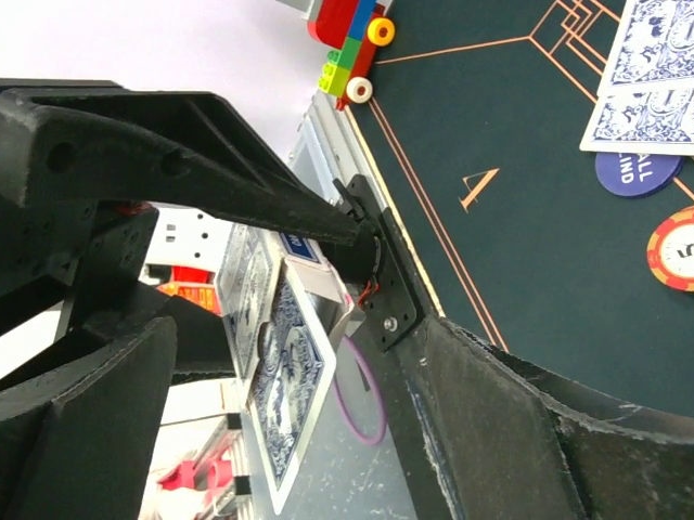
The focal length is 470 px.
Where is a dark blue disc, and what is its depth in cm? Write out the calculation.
Location: (638, 173)
Edges: (637, 196), (639, 155)
Apparent size = sqrt((639 - 637)**2 + (196 - 155)**2) = 41 px
Real size ~ 2.4 cm
Distance from the camera = focal length * real size / apparent size = 470 * 2.4 / 41 = 27.5 cm
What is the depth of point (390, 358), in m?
0.463
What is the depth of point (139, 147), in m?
0.122
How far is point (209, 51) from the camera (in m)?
0.594
